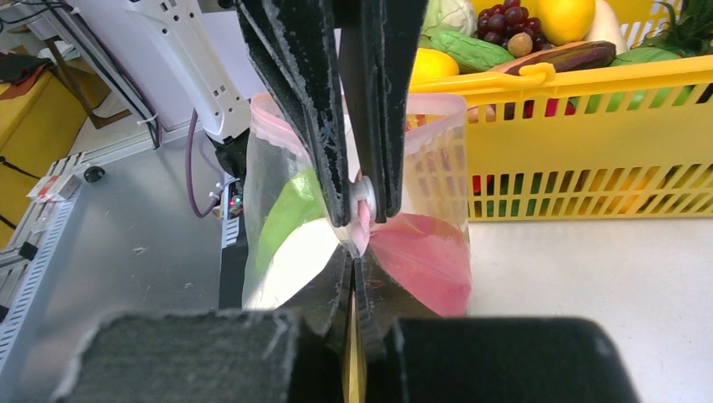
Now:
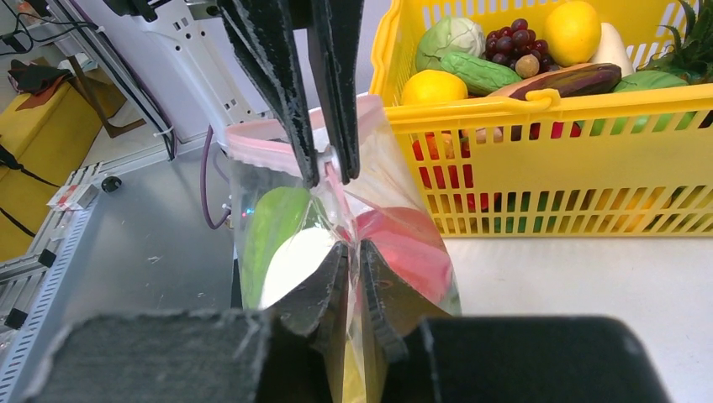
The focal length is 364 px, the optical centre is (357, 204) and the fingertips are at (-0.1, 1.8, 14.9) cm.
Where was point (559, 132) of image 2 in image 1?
[553, 109]
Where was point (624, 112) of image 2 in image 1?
[620, 87]
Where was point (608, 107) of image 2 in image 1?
[603, 81]
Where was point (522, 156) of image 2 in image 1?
[515, 136]
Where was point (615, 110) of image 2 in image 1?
[611, 85]
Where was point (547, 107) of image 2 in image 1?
[541, 83]
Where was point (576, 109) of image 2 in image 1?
[571, 84]
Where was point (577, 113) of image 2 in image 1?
[572, 89]
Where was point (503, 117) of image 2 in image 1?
[495, 93]
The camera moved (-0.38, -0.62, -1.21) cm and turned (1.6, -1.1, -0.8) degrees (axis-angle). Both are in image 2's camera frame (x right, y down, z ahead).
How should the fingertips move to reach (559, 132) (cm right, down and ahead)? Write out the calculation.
Same point in image 1: (553, 109)
Lens distortion: small
Corrected for the turn = (553, 109) rotated by (-1.6, 1.1, 0.8) degrees = (562, 122)
Disparity in y = 122 − 132 = -10 px
Pixels from centre = 122 − 204 = -82 px
Depth = (focal length × move down − pixels from centre × move ahead) / disparity = (364 × (-0.62) − (-82) × (-1.21)) / (-10) = (-225.68 − 99.22) / (-10) = -324.9 / (-10) = 32.5 cm
Right of the camera ≈ 18.2 cm
Down from the camera ≈ -6.5 cm
Offset = (right, down, depth) − fingertips = (18.2, -6.5, 32.5) − (-0.1, 1.8, 14.9) = (18.3, -8.3, 17.6) cm
Is that point where the fingertips would close? no
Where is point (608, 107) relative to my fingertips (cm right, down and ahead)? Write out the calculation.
Same point in image 1: (603, 81)
Lens distortion: small
Corrected for the turn = (603, 81) rotated by (-1.6, 1.1, 0.8) degrees = (613, 94)
Disparity in y = 94 − 107 = -13 px
Pixels from centre = 94 − 204 = -110 px
Depth = (focal length × move down − pixels from centre × move ahead) / disparity = (364 × (-0.62) − (-110) × (-1.21)) / (-13) = (-225.68 − 133.1) / (-13) = -358.78 / (-13) = 27.6 cm
Right of the camera ≈ 19.3 cm
Down from the camera ≈ -7.5 cm
Offset = (right, down, depth) − fingertips = (19.3, -7.5, 27.6) − (-0.1, 1.8, 14.9) = (19.4, -9.3, 12.7) cm
Is that point where the fingertips would close? no
